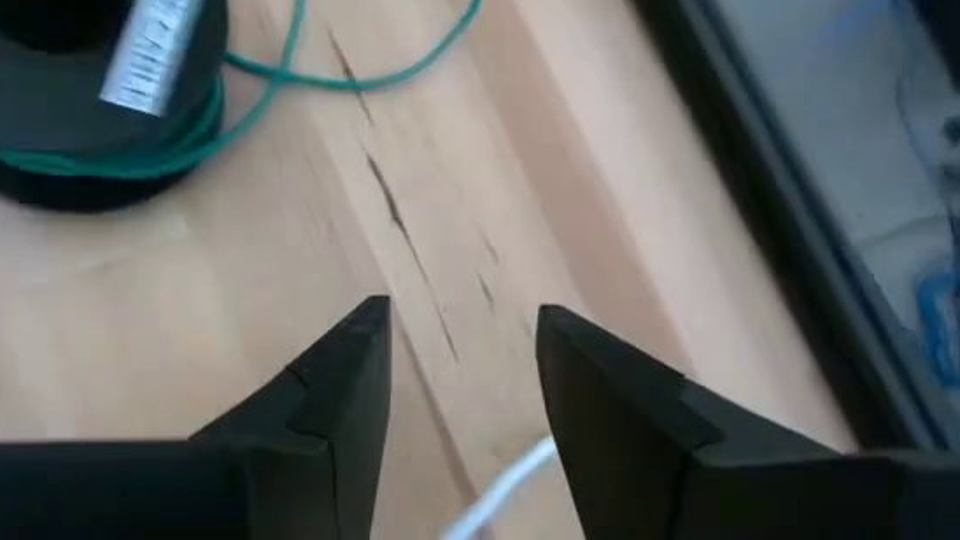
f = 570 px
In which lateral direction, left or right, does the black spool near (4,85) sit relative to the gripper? left
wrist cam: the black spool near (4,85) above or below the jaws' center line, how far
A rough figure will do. up: 44 mm
